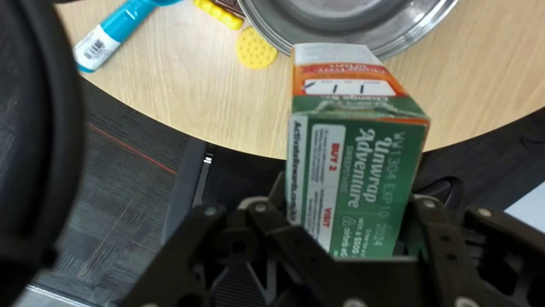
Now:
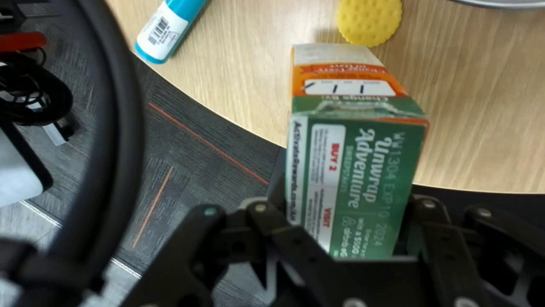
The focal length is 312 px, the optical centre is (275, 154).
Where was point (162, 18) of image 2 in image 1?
[98, 40]
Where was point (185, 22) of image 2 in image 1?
[117, 42]
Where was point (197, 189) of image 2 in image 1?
[90, 180]
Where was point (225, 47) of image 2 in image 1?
[148, 61]
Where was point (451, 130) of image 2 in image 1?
hidden
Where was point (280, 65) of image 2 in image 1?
[194, 77]
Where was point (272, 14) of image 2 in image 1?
[187, 41]
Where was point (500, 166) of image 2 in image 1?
hidden
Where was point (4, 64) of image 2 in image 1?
out of view
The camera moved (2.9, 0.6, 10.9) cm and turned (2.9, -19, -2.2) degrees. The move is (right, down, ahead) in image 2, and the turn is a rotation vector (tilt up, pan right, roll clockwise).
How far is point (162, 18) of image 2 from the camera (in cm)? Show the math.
Match in image 1: (98, 40)
Lens distortion: small
Corrected for the turn = (98, 40) rotated by (-2.9, 19, 2.2) degrees = (222, 65)
Parallax in x = 222 − 162 = 60 px
Pixels from centre = 222 − 275 = -53 px
Depth = (focal length × move right − pixels from centre × move ahead) / parallax = (312 × 2.9 − (-53) × 10.9) / 60 = (904.8 − (-577.7)) / 60 = 1482.5 / 60 = 24.7 cm
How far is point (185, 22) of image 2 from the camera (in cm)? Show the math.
Match in image 1: (117, 42)
Lens distortion: small
Corrected for the turn = (117, 42) rotated by (-2.9, 19, 2.2) degrees = (237, 66)
Parallax in x = 237 − 185 = 52 px
Pixels from centre = 237 − 275 = -38 px
Depth = (focal length × move right − pixels from centre × move ahead) / parallax = (312 × 2.9 − (-38) × 10.9) / 52 = (904.8 − (-414.2)) / 52 = 1319 / 52 = 25.4 cm
